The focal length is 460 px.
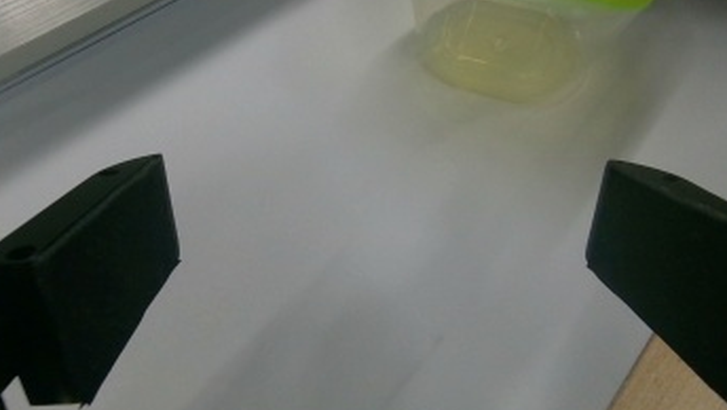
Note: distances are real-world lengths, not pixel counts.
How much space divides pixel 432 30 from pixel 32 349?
195 mm

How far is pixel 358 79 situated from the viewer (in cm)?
19.1

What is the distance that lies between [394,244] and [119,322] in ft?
0.296

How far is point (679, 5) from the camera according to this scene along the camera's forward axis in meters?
0.226

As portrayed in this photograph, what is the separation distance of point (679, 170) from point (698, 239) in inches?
4.67

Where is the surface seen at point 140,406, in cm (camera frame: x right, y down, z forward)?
(-6.0, 5.4, 12.1)

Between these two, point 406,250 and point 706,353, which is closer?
point 706,353

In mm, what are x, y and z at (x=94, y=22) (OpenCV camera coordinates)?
(-118, -80, 191)

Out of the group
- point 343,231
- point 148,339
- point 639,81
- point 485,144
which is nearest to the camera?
point 148,339

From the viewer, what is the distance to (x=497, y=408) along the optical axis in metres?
0.125

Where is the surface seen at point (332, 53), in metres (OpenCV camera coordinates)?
(-0.014, -0.067, 0.200)

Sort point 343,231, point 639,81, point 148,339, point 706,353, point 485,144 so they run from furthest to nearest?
1. point 639,81
2. point 485,144
3. point 343,231
4. point 148,339
5. point 706,353

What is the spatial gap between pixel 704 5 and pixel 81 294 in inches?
11.29

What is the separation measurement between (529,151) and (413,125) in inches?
1.76

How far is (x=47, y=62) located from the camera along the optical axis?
0.187 m

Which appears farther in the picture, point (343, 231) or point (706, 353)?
point (343, 231)

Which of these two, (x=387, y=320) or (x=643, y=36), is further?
(x=643, y=36)

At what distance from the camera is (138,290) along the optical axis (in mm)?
83

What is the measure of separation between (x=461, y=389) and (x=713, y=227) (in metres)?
0.078

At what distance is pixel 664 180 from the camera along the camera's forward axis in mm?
82

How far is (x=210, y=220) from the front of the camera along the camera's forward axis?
15.3cm

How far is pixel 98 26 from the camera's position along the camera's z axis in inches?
7.59

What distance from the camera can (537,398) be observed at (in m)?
0.127
